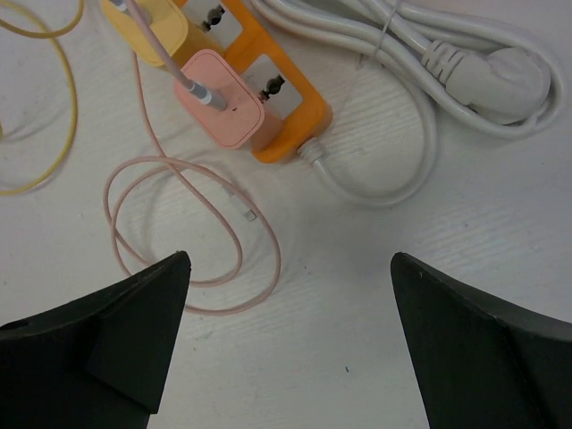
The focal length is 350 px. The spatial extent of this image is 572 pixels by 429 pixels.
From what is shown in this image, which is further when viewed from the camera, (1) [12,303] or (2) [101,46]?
(1) [12,303]

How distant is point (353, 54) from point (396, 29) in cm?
3.2

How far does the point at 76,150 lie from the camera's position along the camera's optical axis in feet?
0.845

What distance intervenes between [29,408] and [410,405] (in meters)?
0.234

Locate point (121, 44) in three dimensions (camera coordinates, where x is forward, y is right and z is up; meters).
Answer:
(0.236, -0.117, 0.119)

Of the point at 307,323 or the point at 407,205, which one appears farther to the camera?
the point at 307,323

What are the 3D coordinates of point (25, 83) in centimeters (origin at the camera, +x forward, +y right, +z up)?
(25.7, -19.8, 10.1)

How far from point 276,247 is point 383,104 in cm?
11.2

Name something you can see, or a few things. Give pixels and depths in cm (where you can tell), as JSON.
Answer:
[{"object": "yellow plug", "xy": [155, 25]}, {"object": "orange power strip", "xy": [299, 114], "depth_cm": 18.6}, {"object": "pink plug", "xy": [219, 107], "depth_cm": 14.9}]

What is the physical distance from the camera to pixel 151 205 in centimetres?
25.2

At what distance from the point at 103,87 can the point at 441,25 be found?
220 mm

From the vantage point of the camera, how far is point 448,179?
0.679 feet

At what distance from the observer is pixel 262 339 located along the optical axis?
0.251 m

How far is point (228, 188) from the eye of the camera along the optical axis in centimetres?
23.4

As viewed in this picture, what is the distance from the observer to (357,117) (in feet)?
0.696

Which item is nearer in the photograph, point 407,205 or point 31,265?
point 407,205

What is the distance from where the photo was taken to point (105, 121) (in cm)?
24.8

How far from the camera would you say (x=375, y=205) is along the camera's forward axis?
216 millimetres
